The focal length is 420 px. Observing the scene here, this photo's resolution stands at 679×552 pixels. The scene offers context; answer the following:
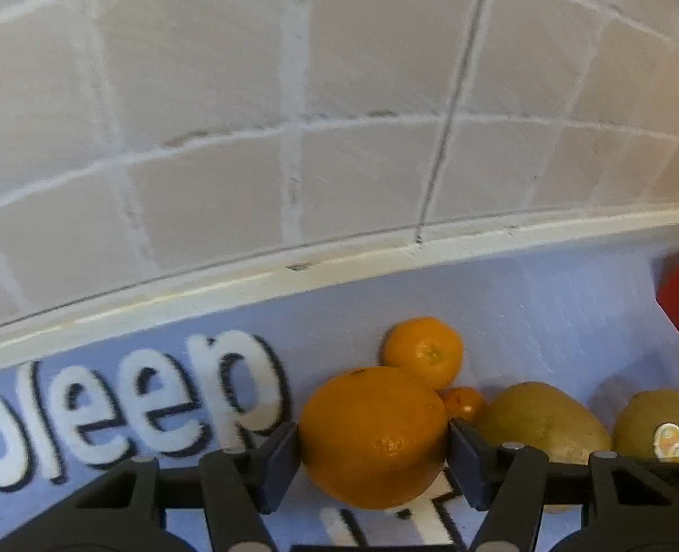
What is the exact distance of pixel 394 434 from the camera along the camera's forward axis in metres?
0.12

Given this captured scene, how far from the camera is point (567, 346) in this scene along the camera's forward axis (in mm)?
230

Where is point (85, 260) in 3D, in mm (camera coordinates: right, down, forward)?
(-121, -11, 176)

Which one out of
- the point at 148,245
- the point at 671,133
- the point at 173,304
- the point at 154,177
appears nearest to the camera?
the point at 154,177

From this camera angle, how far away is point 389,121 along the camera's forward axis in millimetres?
181

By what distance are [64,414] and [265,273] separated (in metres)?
0.13

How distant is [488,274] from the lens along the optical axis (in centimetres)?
25.0

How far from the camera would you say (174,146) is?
0.509 feet

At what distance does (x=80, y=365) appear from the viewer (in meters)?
0.17

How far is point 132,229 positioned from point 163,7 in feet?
0.33

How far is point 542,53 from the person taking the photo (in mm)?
169

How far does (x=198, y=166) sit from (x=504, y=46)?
145 mm

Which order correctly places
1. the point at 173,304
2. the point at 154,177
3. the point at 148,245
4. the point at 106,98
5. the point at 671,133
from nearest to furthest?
the point at 106,98, the point at 154,177, the point at 148,245, the point at 173,304, the point at 671,133

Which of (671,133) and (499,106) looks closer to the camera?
(499,106)

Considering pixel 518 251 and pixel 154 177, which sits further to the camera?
pixel 518 251

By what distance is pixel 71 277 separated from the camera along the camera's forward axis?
17.9cm

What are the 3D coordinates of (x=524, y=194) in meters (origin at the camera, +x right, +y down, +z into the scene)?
(0.116, -0.055, 0.248)

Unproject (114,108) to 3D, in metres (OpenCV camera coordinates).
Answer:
(-0.083, -0.064, 0.133)

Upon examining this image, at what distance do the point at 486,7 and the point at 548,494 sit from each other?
0.588ft

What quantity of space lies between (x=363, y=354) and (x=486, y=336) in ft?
0.24

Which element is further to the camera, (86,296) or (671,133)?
(671,133)

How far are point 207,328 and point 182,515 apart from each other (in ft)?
0.29

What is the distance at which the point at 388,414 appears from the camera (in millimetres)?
130
